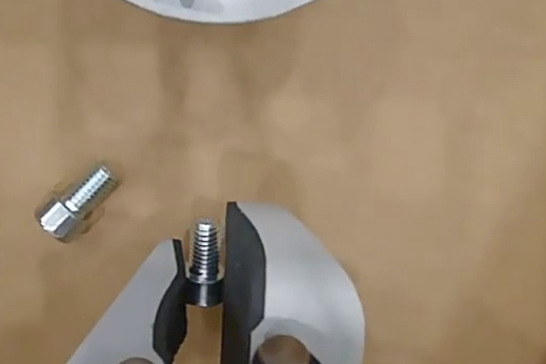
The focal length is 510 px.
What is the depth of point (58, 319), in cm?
15.6
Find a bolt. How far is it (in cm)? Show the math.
Pixel: (203, 270)
Opposite edges: (203, 218), (203, 307)
Span in the image = 307 - 218 = 89 px
True span: about 2.1 cm
Distance = focal length * true span / span in the image = 510 * 2.1 / 89 = 12.0 cm
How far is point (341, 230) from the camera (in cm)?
14.8
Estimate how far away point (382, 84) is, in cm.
13.7
